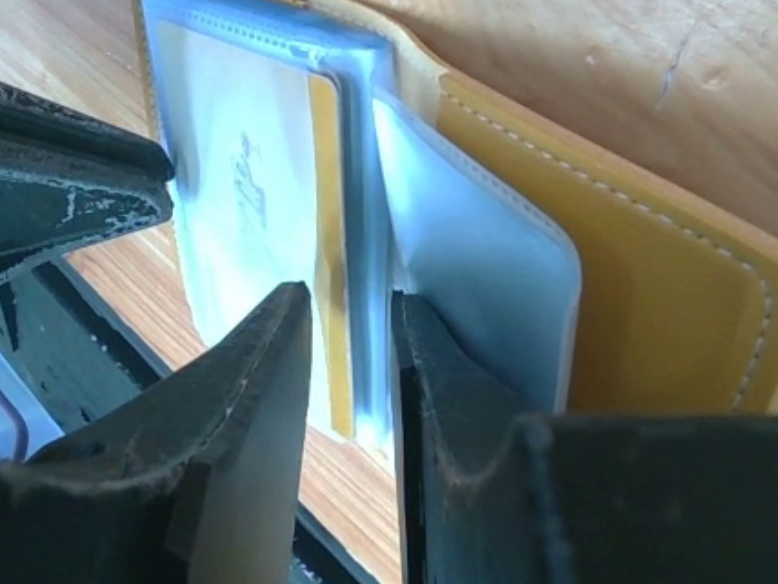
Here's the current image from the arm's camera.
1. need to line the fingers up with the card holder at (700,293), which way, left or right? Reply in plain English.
Confirmed: right.
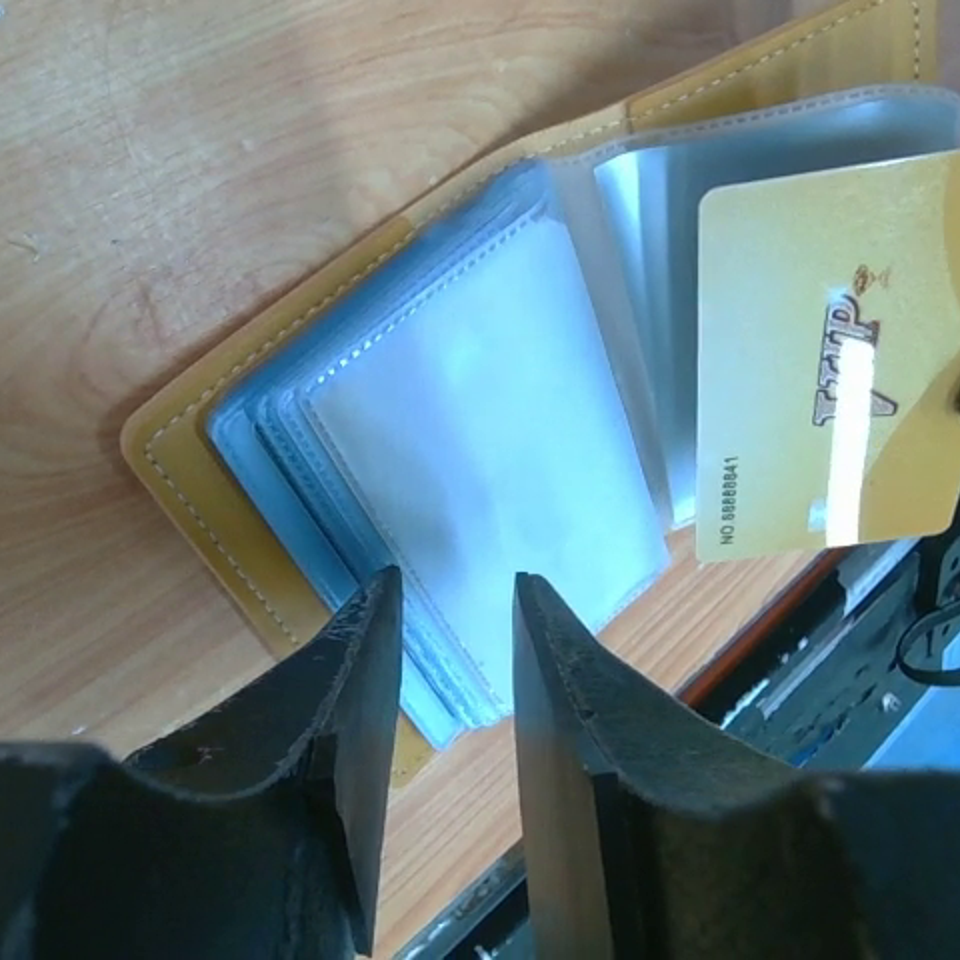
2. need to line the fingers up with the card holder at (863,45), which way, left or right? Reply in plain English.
Confirmed: right.
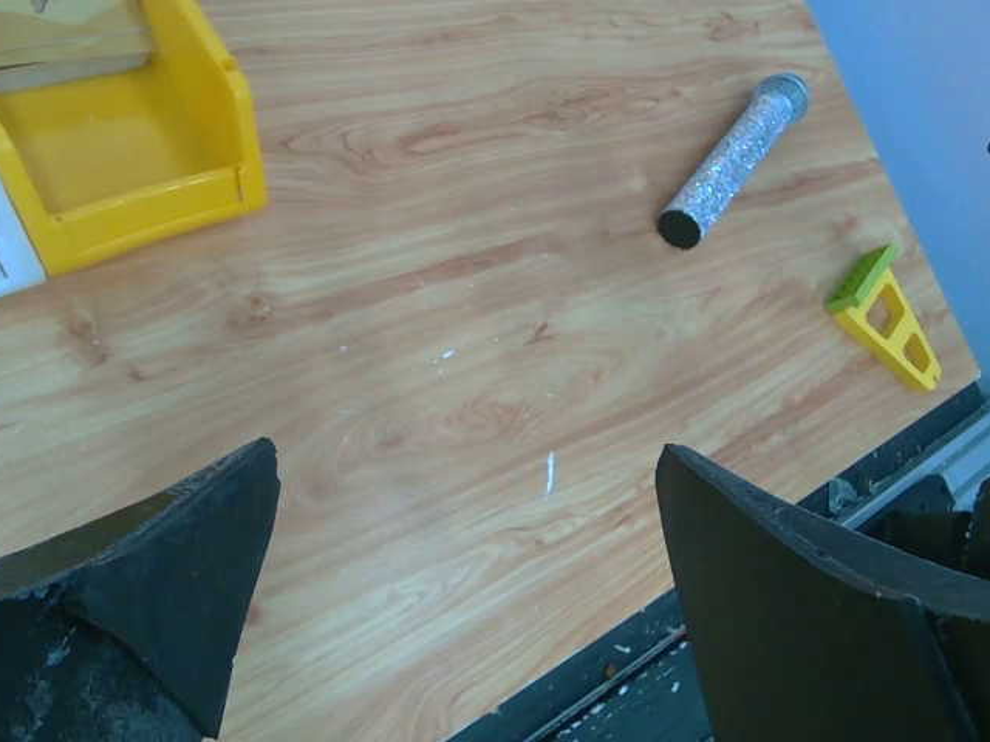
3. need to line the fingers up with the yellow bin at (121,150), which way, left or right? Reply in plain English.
Confirmed: left.
